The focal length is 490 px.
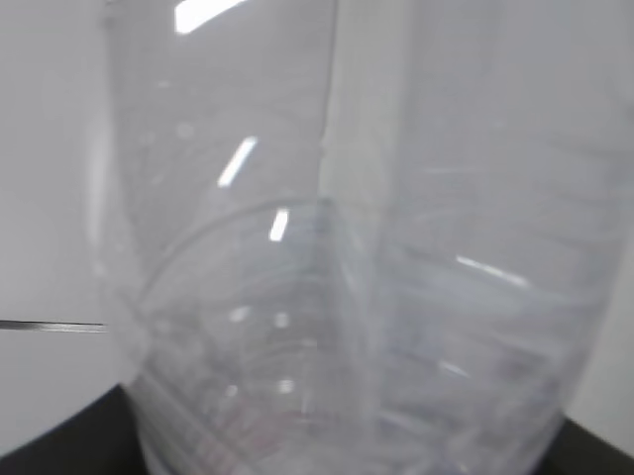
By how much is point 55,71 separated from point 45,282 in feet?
0.502

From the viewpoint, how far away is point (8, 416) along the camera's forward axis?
350mm

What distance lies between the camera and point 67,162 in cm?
35.7

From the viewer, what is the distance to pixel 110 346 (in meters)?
0.356

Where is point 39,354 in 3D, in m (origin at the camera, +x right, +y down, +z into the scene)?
(-0.199, 0.095, 0.352)

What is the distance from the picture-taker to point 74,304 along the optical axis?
35.5cm

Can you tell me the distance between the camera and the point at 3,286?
350 mm

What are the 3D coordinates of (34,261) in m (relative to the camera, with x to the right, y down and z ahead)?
(-0.203, 0.029, 0.353)

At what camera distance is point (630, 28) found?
30.1 centimetres

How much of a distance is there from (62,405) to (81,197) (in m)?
0.150

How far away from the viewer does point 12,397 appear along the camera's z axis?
350 mm

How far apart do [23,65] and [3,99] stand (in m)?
0.028

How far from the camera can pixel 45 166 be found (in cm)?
35.5

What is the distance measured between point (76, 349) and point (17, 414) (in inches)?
2.39

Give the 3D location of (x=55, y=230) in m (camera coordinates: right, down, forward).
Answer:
(-0.188, 0.006, 0.355)

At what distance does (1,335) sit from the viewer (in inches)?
13.74

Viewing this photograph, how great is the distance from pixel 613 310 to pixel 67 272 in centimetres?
36.4

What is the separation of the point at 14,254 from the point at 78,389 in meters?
0.107
